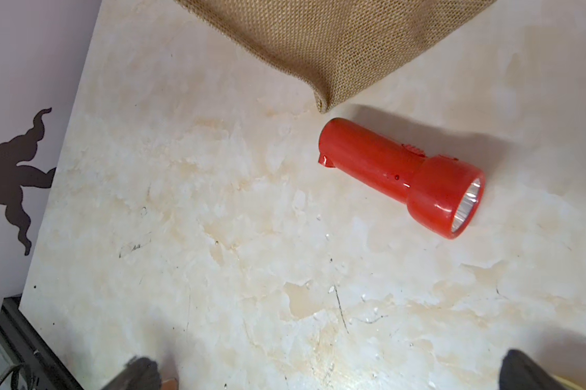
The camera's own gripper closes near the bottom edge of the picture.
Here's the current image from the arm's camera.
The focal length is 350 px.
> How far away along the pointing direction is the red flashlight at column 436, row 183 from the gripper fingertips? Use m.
0.125
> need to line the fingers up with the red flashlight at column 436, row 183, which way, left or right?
right
